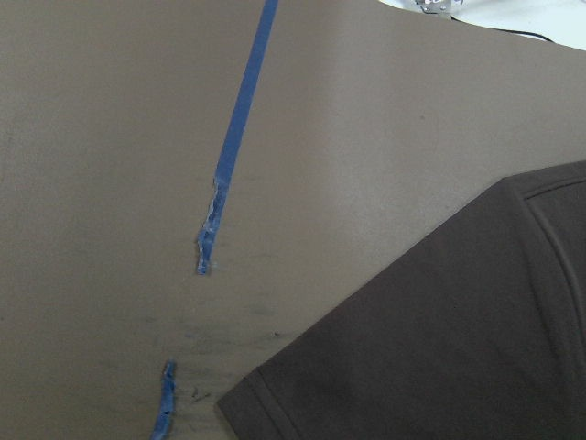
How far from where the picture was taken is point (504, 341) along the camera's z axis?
0.225m

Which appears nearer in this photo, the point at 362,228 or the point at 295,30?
the point at 362,228

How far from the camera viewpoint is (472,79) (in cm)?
32.2

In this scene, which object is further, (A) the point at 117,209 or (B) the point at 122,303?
(A) the point at 117,209

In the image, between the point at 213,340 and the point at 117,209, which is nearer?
the point at 213,340

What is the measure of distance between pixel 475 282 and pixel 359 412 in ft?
0.326

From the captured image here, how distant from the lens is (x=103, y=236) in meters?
0.226

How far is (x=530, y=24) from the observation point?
54.6cm

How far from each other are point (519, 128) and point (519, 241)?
0.094 meters

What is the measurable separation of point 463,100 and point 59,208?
0.275 metres

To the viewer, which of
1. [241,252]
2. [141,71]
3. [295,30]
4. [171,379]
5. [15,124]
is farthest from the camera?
[295,30]

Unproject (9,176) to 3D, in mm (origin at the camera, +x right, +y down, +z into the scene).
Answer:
(-158, -26, 236)

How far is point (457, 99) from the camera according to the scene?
1.015ft

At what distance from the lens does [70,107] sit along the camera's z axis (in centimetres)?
26.3

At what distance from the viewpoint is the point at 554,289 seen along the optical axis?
0.244 metres

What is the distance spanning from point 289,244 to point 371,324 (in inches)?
2.40

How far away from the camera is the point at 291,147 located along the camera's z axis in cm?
26.9

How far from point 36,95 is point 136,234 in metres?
0.120

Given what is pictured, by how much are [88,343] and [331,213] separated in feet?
0.470

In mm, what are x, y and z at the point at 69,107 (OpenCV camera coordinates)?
(-139, -71, 263)

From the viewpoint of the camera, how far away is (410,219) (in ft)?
0.837

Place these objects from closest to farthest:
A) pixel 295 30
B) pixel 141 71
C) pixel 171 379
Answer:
pixel 171 379, pixel 141 71, pixel 295 30

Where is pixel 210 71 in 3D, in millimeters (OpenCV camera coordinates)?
(-57, -103, 291)
